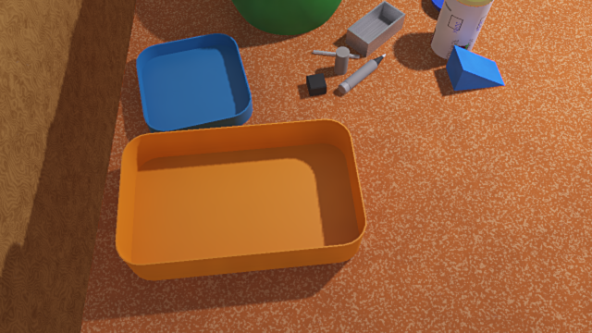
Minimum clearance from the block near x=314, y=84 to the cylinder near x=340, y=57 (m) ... 0.026 m
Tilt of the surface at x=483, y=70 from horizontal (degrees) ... 31°
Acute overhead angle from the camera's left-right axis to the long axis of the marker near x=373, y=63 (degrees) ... 44°
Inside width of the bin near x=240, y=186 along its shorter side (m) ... 0.178 m
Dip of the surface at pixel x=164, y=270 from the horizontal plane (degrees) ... 90°
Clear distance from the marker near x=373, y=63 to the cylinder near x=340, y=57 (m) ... 0.013 m
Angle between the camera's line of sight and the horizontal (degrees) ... 61°
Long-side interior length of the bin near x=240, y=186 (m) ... 0.297 m
